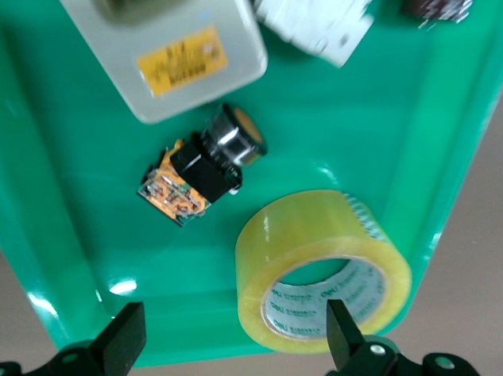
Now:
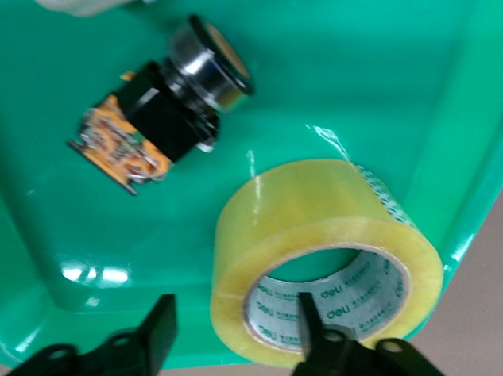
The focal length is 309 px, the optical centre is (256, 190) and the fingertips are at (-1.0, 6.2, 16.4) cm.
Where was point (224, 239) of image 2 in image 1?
[245, 255]
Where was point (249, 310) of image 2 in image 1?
[266, 309]
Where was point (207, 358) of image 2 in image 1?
[232, 350]
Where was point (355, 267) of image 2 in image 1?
[347, 271]
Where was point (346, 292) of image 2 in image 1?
[340, 291]
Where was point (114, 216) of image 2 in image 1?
[159, 240]
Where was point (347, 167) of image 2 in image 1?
[336, 196]
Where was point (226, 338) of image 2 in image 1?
[249, 330]
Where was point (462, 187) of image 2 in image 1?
[423, 207]
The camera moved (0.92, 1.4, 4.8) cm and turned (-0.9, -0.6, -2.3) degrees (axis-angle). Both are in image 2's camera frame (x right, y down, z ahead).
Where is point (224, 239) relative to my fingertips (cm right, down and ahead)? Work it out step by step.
Match in image 1: (245, 255)
Lens distortion: small
Corrected for the turn = (245, 255) rotated by (0.9, 0.6, 2.3) degrees = (246, 249)
Disparity in x = 246 - 224 = 22 px
Pixels from centre = 246 - 256 = -10 px
Depth = (focal length × move right - pixels from centre × move ahead) / disparity = (309 × 0.92 - (-10) × 4.8) / 22 = (284.28 - (-48)) / 22 = 332.28 / 22 = 15.1 cm
Right of the camera = (x - centre x) × depth / focal length = (224 - 256) × 15.1 / 309 = -1.6 cm
Down from the camera = (y - centre y) × depth / focal length = (239 - 190) × 15.1 / 309 = 2.4 cm
Offset = (right, down, depth) - fingertips = (-1.6, 2.4, 15.1) - (-1.0, 6.2, 16.4) = (-0.6, -3.8, -1.3) cm
Is that point where the fingertips would close? no
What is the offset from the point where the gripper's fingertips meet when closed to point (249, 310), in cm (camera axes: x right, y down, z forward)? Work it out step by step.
Match in image 1: (266, 309)
Lens distortion: small
Corrected for the turn = (266, 309) rotated by (0.9, 0.6, 2.3) degrees = (265, 304)
Disparity in x = 265 - 249 = 16 px
Pixels from centre = 265 - 256 = 9 px
Depth = (focal length × move right - pixels from centre × move ahead) / disparity = (309 × 0.92 - 9 × 4.8) / 16 = (284.28 - 43.2) / 16 = 241.08 / 16 = 15.1 cm
Right of the camera = (x - centre x) × depth / focal length = (249 - 256) × 15.1 / 309 = -0.3 cm
Down from the camera = (y - centre y) × depth / focal length = (310 - 190) × 15.1 / 309 = 5.9 cm
Offset = (right, down, depth) - fingertips = (-0.3, 5.9, 15.1) - (-1.0, 6.2, 16.4) = (0.7, -0.3, -1.3) cm
Is that point where the fingertips would close? yes
